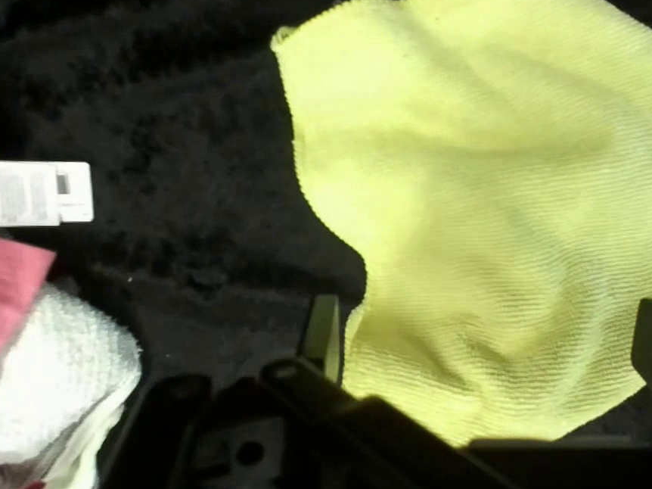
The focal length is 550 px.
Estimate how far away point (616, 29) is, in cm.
20.3
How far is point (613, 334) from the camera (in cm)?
20.2
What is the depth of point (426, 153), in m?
0.219
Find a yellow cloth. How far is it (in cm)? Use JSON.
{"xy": [501, 177], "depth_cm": 21.1}
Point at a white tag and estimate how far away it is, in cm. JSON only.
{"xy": [33, 194], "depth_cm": 27.1}
